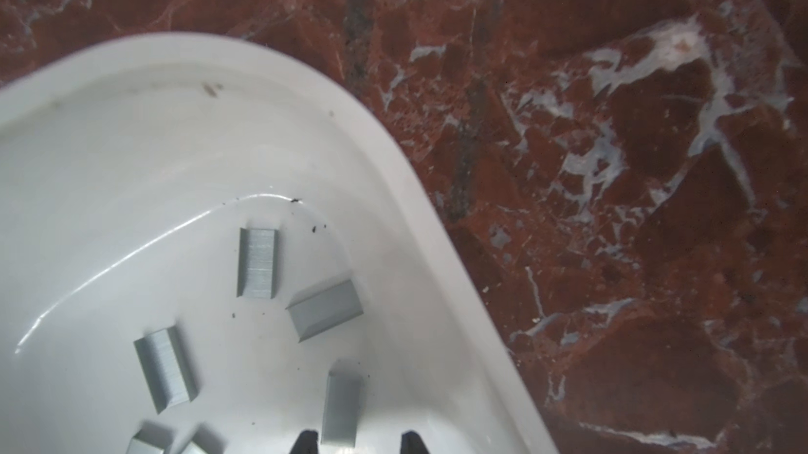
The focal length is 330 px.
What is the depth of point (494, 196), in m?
0.130
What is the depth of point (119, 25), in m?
0.124
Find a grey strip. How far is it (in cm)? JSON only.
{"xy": [333, 306], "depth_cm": 12.2}
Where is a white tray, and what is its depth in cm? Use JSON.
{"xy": [80, 194], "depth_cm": 8.4}
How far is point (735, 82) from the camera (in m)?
0.134
